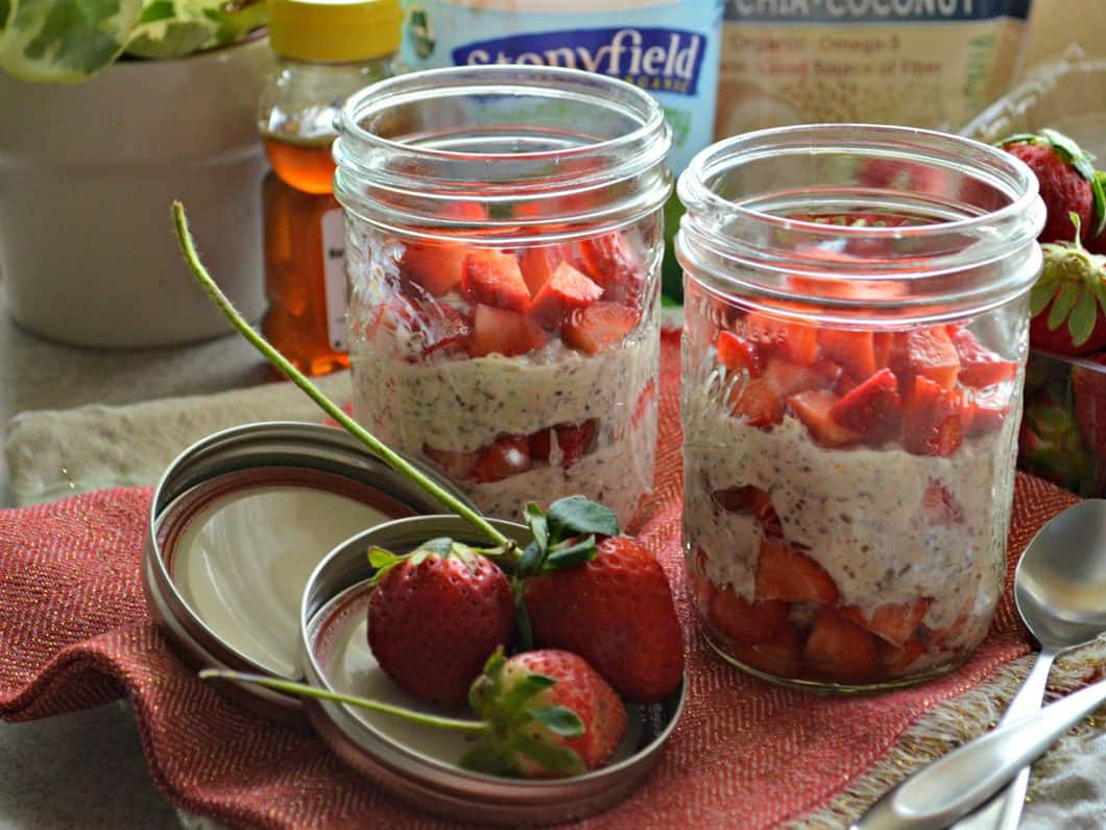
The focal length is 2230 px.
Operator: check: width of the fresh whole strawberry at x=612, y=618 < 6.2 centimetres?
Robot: Yes
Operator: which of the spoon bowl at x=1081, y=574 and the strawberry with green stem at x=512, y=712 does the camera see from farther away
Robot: The spoon bowl
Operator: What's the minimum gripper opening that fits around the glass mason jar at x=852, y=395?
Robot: 8.2 centimetres
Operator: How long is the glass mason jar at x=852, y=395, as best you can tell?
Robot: 13.6 centimetres
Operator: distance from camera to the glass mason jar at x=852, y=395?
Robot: 52.8 centimetres
